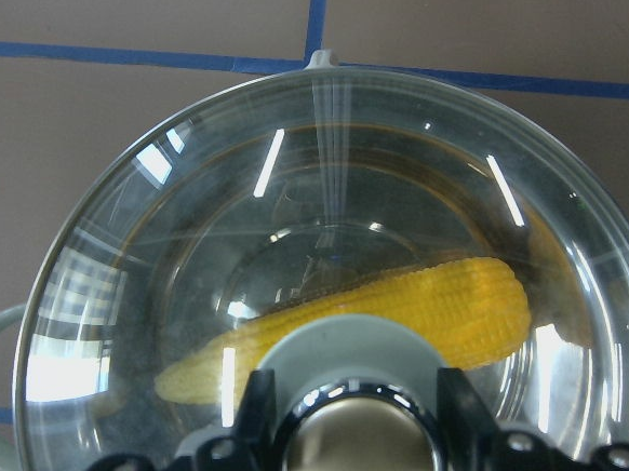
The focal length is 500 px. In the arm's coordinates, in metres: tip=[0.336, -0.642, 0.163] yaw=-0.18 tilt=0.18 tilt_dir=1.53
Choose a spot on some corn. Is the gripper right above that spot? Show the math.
Corn: pixel (466, 304)
Spot straight below the gripper: (357, 396)
Offset right in the image ≈ 0.052 m
Offset up in the image ≈ 0.023 m
Image right, in the arm's axes = (cos(yaw), sin(yaw)) = (cos(-0.18), sin(-0.18)) = (0.984, -0.179)
Image up, in the arm's axes = (-sin(yaw), cos(yaw)) = (0.179, 0.984)
Move = offset right * image right + offset up * image up = 0.052 * (0.984, -0.179) + 0.023 * (0.179, 0.984) = (0.055, 0.013) m
Goal = tip + move = (0.336, -0.642) + (0.055, 0.013) = (0.391, -0.629) m
Distance to move = sqrt(0.055^2 + 0.013^2) = 0.057 m
Lined up (within 0.02 m)? 0.057 >= 0.02, so no
